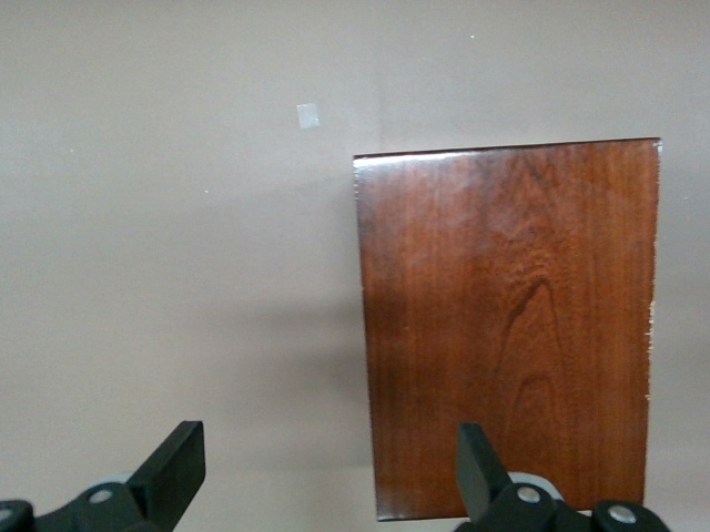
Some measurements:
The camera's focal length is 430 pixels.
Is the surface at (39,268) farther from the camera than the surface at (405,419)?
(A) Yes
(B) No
A
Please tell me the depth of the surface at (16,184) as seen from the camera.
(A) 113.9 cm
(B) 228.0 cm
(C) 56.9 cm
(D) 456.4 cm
C
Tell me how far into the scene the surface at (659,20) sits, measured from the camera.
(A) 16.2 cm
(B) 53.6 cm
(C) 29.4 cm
B
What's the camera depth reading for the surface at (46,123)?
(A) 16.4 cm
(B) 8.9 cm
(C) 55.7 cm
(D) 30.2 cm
C
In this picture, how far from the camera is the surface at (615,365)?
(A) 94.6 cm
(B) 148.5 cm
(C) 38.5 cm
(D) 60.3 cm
C
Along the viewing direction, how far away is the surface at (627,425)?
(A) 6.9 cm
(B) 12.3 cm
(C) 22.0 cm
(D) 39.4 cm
D
